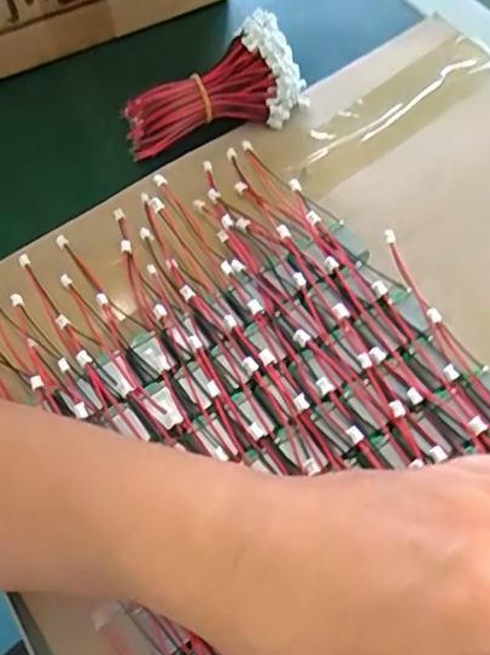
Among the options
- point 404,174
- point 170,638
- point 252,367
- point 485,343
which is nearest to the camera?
point 170,638

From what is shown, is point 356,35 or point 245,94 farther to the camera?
point 356,35

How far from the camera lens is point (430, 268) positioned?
36.5 cm

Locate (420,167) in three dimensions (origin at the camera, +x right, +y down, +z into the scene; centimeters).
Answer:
(10.4, -9.4, 40.9)

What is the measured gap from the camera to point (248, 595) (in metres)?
0.201

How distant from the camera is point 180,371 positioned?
0.328 m

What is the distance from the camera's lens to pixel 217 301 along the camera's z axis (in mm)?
346

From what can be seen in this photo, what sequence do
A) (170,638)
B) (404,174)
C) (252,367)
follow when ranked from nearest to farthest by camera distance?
1. (170,638)
2. (252,367)
3. (404,174)

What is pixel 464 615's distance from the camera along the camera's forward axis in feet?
0.610

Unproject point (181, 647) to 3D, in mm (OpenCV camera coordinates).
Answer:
(-25, 126, 266)

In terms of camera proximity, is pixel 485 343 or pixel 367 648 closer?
pixel 367 648

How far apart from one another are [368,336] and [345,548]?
5.85 inches

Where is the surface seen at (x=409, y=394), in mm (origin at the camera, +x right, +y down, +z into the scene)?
(75, 31, 311)

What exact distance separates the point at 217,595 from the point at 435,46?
39.3 centimetres

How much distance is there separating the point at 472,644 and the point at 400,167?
291 millimetres

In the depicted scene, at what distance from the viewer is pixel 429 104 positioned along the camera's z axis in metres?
0.436

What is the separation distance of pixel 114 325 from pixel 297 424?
0.347ft

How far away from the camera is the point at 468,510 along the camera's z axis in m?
0.211

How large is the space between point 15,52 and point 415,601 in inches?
16.28

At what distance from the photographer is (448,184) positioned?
15.66 inches

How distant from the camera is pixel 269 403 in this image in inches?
12.48

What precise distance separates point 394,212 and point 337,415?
0.136 metres
